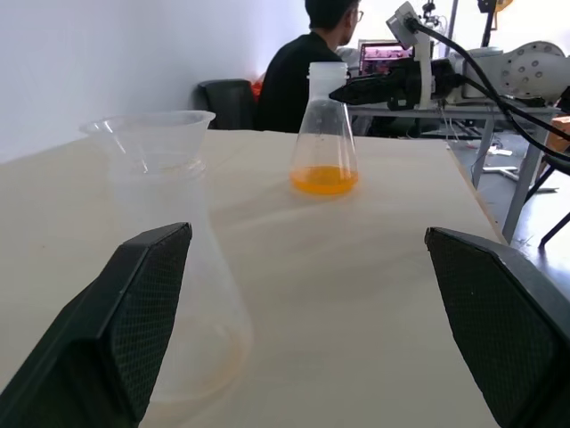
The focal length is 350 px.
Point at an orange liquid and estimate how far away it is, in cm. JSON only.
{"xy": [317, 180], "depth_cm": 43.7}
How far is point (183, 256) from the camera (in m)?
0.095
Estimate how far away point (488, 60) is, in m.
0.366
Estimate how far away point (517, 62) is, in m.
0.355
